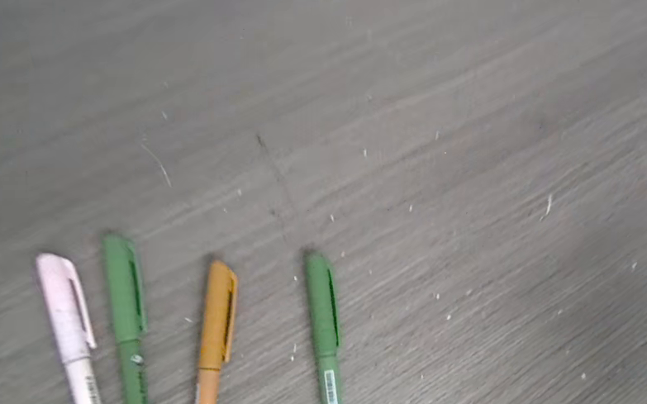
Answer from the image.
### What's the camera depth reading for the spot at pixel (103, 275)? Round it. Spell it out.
thirty-three centimetres

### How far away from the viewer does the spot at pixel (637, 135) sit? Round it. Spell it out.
forty-two centimetres

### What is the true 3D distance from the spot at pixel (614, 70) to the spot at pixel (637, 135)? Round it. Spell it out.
five centimetres

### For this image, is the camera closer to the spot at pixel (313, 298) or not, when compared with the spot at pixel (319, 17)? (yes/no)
yes

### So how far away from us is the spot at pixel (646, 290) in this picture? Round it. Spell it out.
thirty-seven centimetres

